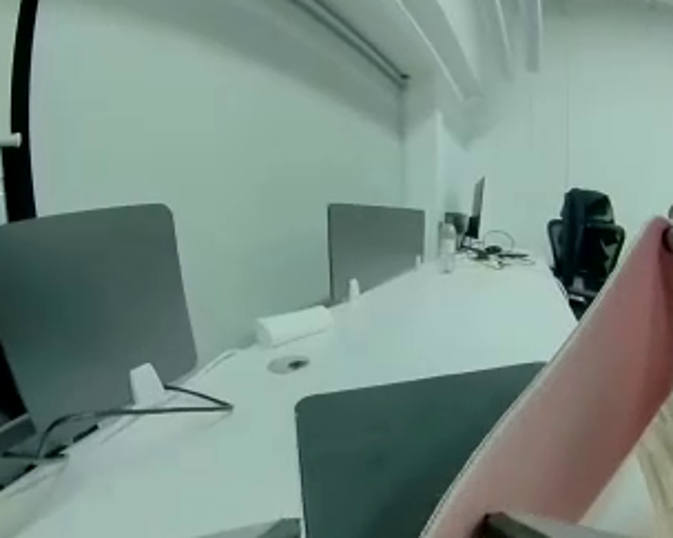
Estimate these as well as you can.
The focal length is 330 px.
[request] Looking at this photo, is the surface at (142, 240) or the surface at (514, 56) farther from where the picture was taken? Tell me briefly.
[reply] The farther one is the surface at (514, 56).
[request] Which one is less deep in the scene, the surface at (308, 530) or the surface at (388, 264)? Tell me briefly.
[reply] That would be the surface at (308, 530).
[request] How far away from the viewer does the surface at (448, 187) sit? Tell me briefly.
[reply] Maybe 2143 mm.
